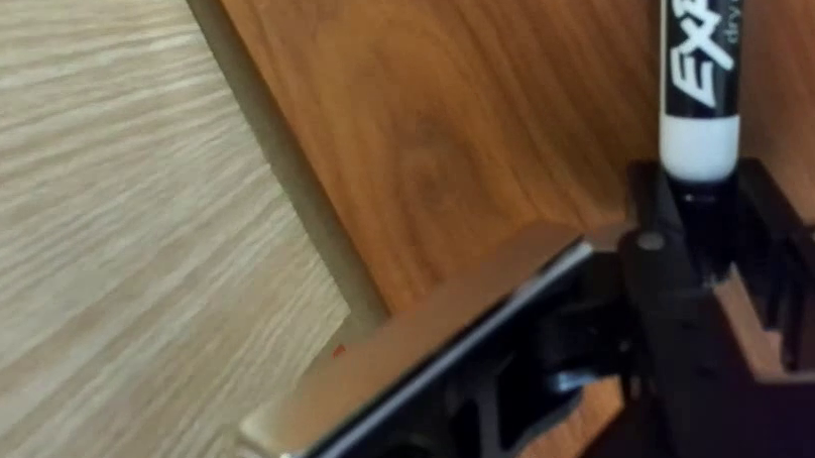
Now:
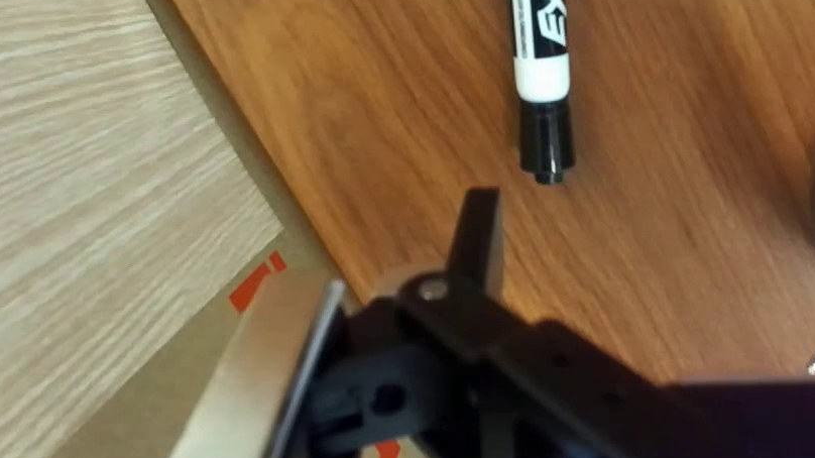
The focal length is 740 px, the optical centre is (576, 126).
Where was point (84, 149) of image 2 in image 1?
[91, 227]
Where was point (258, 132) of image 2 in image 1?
[326, 186]
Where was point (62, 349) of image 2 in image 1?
out of view
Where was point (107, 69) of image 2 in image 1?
[132, 103]
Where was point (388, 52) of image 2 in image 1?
[509, 93]
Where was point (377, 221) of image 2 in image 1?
hidden
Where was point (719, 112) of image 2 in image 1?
out of view
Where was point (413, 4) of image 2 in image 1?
[549, 30]
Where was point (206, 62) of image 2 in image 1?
[263, 90]
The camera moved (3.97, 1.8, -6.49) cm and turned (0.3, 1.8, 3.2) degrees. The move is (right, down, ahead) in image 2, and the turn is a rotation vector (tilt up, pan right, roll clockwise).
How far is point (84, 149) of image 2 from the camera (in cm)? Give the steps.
Match in image 1: (91, 227)
Lens distortion: small
Corrected for the turn = (91, 227) rotated by (-0.3, -1.8, -3.2) degrees = (63, 261)
Shift in y = 261 − 149 = 112 px
Pixels from centre = 261 − 126 = 135 px
Depth = (focal length × move down − pixels from centre × move ahead) ÷ shift = (740 × 1.8 − 135 × (-6.49)) ÷ 112 = (1332 − (-876.15)) ÷ 112 = 2208.15 ÷ 112 = 19.7 cm
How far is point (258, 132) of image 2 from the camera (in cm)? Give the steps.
Match in image 1: (326, 186)
Lens distortion: small
Corrected for the turn = (326, 186) rotated by (-0.3, -1.8, -3.2) degrees = (304, 205)
Shift in y = 205 − 132 = 73 px
Pixels from centre = 205 − 126 = 79 px
Depth = (focal length × move down − pixels from centre × move ahead) ÷ shift = (740 × 1.8 − 79 × (-6.49)) ÷ 73 = (1332 − (-512.71)) ÷ 73 = 1844.71 ÷ 73 = 25.3 cm
